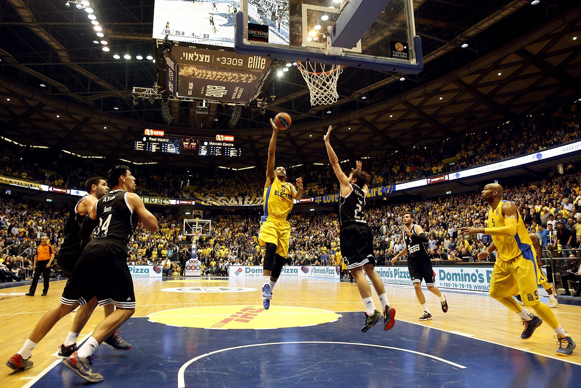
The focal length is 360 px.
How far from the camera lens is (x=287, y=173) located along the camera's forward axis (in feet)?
134

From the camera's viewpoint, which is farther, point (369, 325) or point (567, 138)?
point (567, 138)

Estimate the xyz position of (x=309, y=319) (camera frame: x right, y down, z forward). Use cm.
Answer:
(35, 228, 666)

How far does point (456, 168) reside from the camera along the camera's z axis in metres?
26.3

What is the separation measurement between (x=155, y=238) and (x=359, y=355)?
31728 mm

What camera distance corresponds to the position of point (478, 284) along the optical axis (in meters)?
13.4

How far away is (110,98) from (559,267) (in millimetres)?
30006

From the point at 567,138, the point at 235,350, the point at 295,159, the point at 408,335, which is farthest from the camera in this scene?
the point at 295,159

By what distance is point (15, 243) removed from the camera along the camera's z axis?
1992cm

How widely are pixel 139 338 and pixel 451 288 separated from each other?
13114mm

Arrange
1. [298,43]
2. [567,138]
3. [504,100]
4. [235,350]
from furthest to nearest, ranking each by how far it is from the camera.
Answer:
1. [504,100]
2. [567,138]
3. [298,43]
4. [235,350]

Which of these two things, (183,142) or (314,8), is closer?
(314,8)

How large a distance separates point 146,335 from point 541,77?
2430cm

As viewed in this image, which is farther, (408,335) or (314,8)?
(314,8)

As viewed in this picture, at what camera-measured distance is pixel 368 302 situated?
4.74 meters

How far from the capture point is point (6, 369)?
348 centimetres

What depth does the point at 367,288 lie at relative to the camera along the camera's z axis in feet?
15.6

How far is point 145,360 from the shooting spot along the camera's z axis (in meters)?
3.77

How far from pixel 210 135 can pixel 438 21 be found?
20734 millimetres

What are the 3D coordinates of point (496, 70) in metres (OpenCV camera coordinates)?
(11.38, -6.79, 20.09)

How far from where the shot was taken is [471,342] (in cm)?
465

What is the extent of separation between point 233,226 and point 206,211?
4.67 meters

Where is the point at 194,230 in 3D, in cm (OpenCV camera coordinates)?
(-720, 276, 2733)
